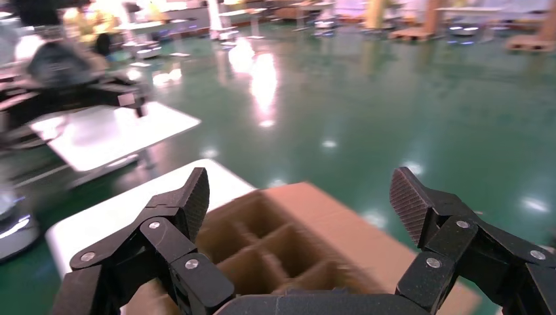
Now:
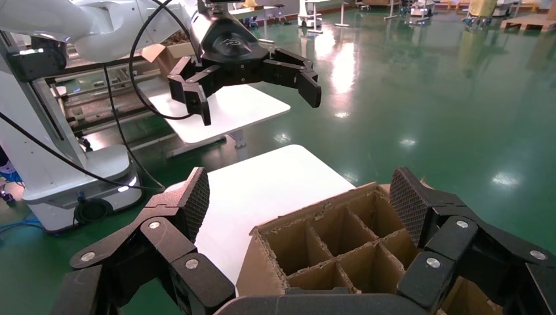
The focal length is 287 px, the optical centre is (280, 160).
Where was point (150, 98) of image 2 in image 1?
[39, 123]
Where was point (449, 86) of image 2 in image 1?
[355, 90]
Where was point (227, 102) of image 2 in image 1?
[132, 121]
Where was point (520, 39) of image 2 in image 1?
[406, 47]
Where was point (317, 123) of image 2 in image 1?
[240, 134]
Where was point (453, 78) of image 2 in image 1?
[358, 83]
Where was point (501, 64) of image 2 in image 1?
[395, 69]
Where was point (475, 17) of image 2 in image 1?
[371, 29]
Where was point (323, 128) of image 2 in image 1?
[243, 139]
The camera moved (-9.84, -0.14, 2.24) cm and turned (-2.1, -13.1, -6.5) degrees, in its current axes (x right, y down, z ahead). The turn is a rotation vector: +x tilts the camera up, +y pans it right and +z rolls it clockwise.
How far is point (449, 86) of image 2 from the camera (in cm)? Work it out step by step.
In image 1: (355, 90)
Lens distortion: small
Without the rotation = (355, 90) rotated by (2.1, 13.1, 6.5) degrees = (441, 85)
Parallax in x = 441 - 449 = -8 px, too small to triangulate
Depth by eye: about 328.9 cm
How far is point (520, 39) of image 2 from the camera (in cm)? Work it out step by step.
In image 1: (406, 47)
Lens distortion: small
Without the rotation = (406, 47) rotated by (2.1, 13.1, 6.5) degrees = (513, 38)
Parallax in x = 513 - 520 = -7 px, too small to triangulate
Depth by eye: about 477.7 cm
